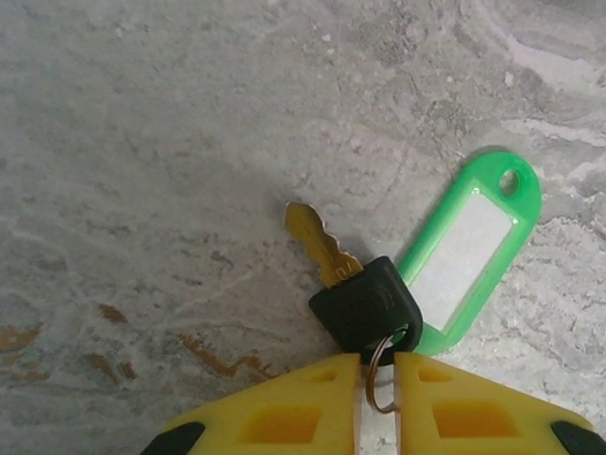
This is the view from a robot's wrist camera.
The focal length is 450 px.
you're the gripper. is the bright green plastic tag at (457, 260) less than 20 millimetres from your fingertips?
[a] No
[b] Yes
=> a
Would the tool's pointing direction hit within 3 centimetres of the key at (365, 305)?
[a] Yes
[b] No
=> a
